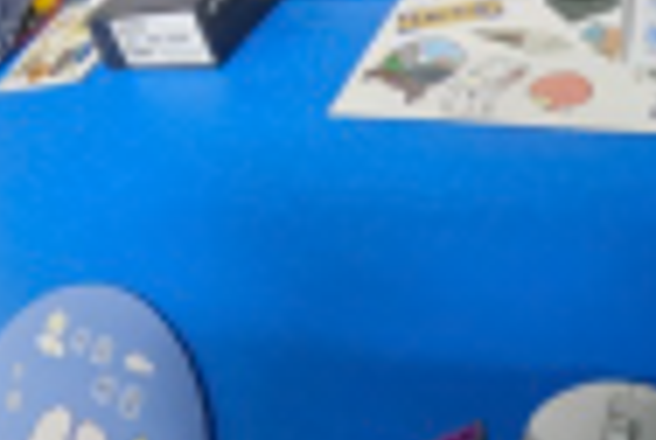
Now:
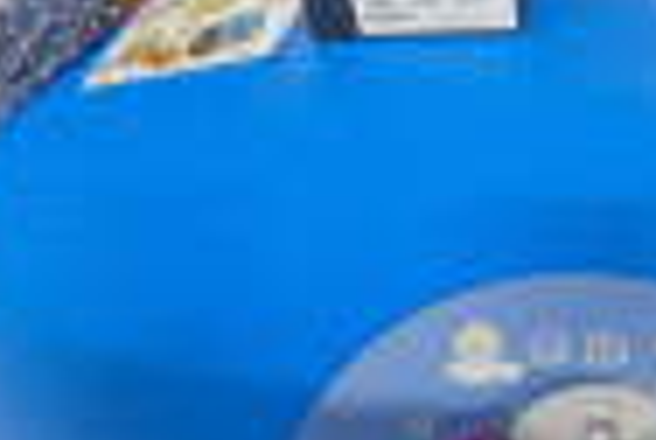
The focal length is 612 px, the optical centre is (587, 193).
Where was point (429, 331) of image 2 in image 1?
[42, 311]
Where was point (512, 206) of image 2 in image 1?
[121, 226]
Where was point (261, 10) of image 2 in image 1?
hidden
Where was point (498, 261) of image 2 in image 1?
[93, 269]
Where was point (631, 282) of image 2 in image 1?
[138, 304]
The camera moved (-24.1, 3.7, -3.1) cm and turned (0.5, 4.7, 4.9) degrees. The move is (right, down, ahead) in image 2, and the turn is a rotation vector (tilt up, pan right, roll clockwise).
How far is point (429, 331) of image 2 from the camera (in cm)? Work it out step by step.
In image 1: (42, 311)
Lens distortion: too large to triangulate
Depth by eye ≈ 22.4 cm
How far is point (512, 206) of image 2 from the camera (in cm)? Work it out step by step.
In image 1: (121, 226)
Lens distortion: too large to triangulate
Depth by eye ≈ 27.2 cm
